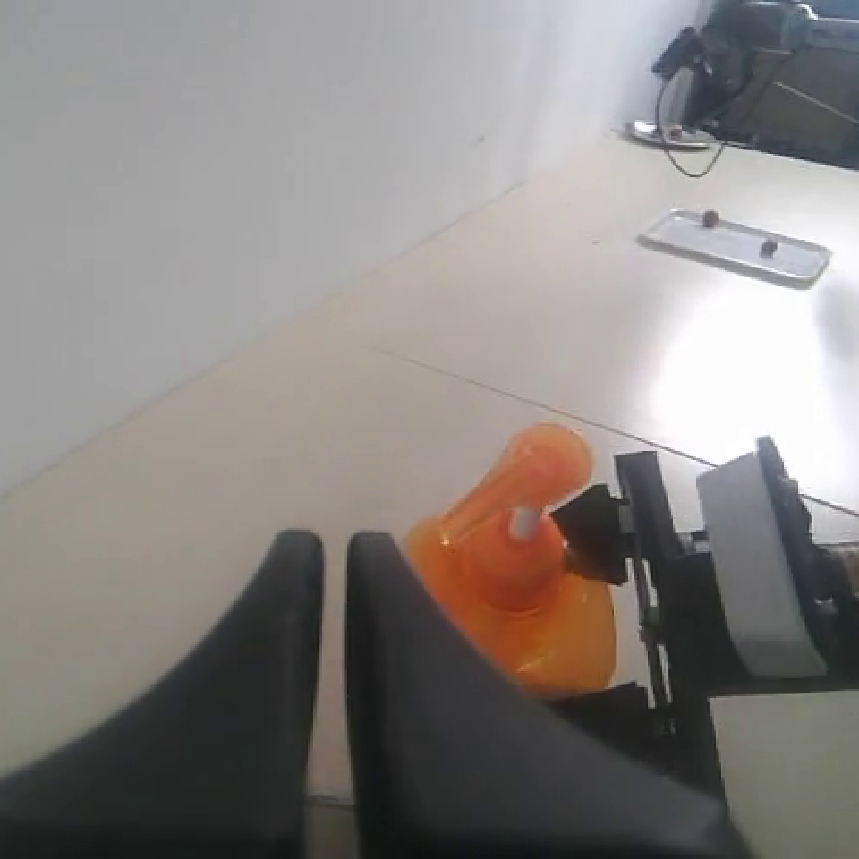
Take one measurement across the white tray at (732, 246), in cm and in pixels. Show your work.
Physical size ~ 23.4 cm
Edges: (653, 225), (821, 270)
Size in the image = sqrt((821 - 653)**2 + (270 - 225)**2) = 174 px
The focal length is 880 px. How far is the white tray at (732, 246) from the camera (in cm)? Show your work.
Distance = focal length * physical size / size in the image = 880 * 23.4 / 174 = 118.3 cm
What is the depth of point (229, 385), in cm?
88.9
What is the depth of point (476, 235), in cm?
126.8
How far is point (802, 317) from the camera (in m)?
1.067
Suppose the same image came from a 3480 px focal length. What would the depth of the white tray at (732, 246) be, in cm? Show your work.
Distance = focal length * physical size / size in the image = 3480 * 23.4 / 174 = 468.0 cm
